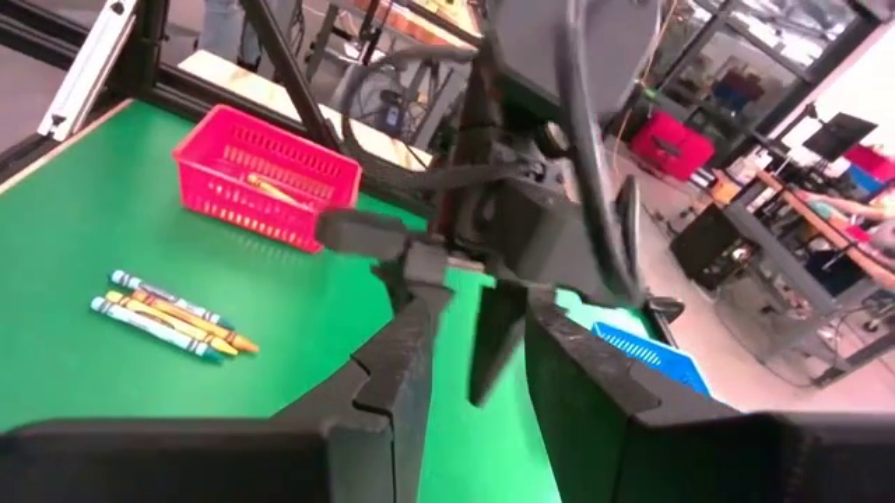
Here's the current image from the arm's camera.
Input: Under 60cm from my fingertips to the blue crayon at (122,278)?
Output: yes
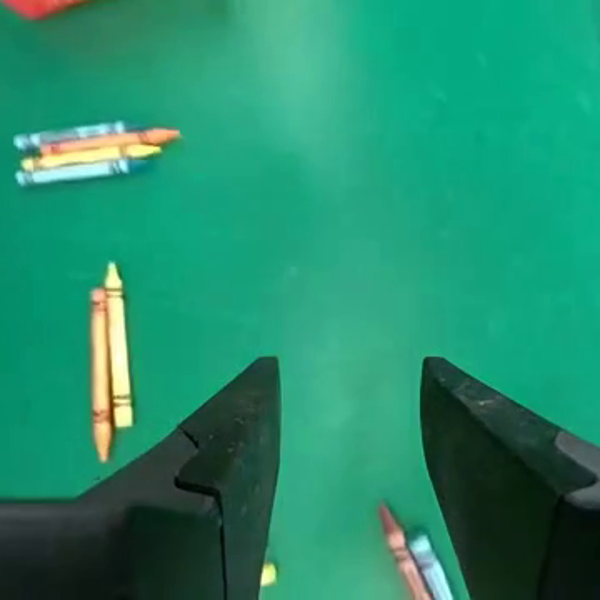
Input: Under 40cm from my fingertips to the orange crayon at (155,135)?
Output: yes
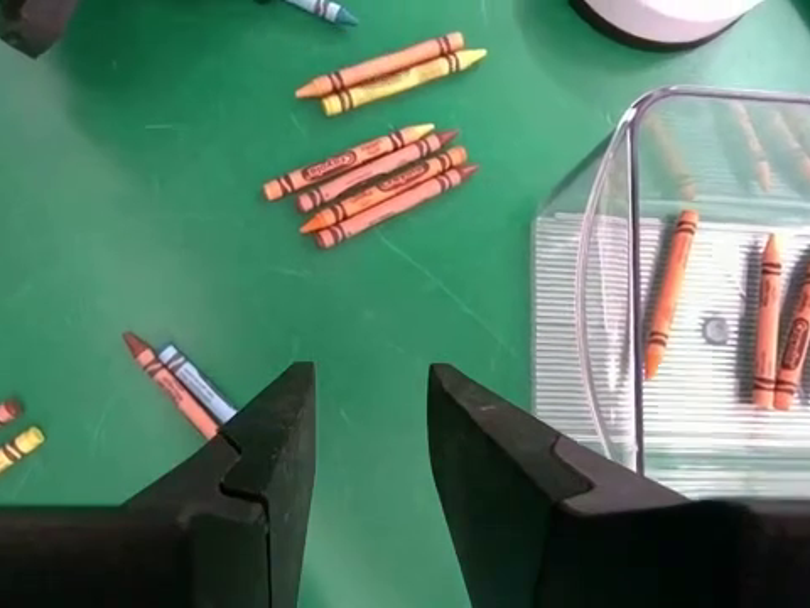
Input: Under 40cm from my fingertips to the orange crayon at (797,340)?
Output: yes
